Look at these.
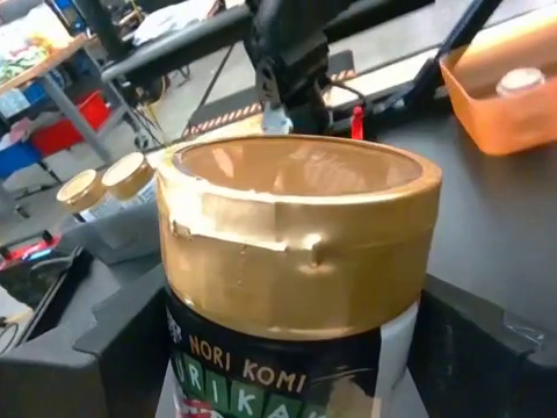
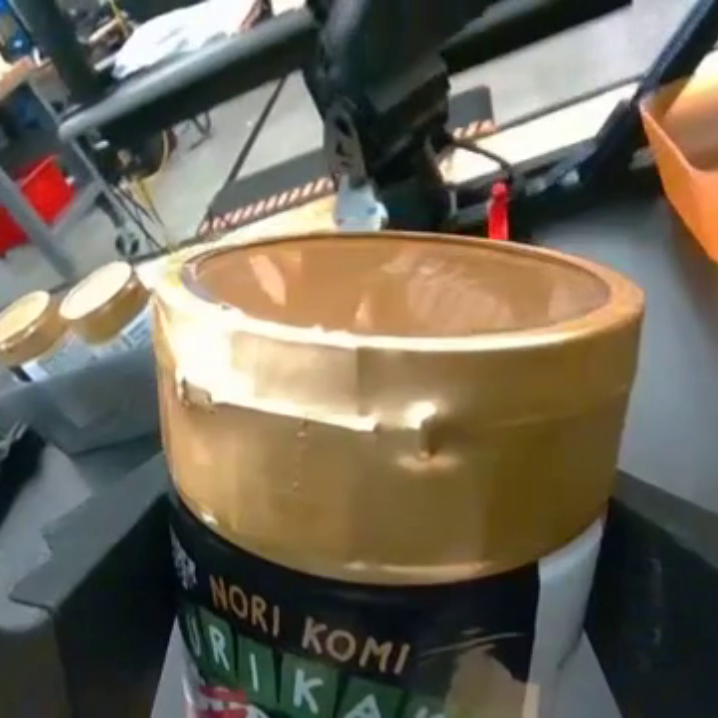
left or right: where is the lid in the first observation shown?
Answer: left
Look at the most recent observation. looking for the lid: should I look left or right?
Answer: left
